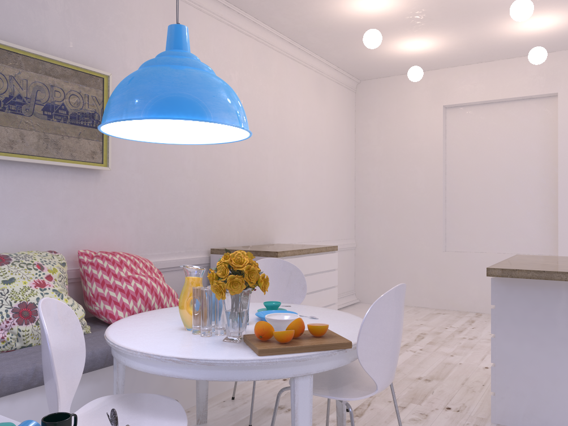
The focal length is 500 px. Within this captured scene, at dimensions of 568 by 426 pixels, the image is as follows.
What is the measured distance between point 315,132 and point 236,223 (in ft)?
5.92

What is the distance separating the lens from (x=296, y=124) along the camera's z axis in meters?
5.38

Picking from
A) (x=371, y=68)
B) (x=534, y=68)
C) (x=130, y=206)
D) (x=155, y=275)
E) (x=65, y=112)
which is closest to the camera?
(x=65, y=112)

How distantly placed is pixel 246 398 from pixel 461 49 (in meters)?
4.32

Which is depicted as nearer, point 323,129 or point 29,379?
point 29,379

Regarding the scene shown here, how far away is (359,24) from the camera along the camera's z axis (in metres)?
4.73

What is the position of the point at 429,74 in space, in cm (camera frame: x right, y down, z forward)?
(179, -171, 619)

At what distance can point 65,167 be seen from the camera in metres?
3.04

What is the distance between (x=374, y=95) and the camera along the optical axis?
6.57m

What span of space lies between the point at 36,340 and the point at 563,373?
102 inches

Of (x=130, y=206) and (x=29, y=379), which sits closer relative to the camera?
(x=29, y=379)

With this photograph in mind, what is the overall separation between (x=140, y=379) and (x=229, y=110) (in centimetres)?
156

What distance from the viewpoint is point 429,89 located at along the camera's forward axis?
6.19 m

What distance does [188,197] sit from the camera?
13.0 feet

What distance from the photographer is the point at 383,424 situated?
2.67m

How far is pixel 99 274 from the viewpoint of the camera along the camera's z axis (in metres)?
2.92

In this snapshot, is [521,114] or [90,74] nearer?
[90,74]

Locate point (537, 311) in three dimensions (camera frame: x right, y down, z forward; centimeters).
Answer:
(130, 51, 258)

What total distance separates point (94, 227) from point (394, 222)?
13.5 ft

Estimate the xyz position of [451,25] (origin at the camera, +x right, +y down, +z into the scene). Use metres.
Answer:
(1.58, -1.78, 4.74)

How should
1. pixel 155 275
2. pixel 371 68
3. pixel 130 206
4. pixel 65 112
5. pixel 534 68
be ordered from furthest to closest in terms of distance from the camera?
pixel 371 68
pixel 534 68
pixel 130 206
pixel 155 275
pixel 65 112

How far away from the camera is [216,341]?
1.87 meters

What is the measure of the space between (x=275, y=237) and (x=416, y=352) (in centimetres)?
174
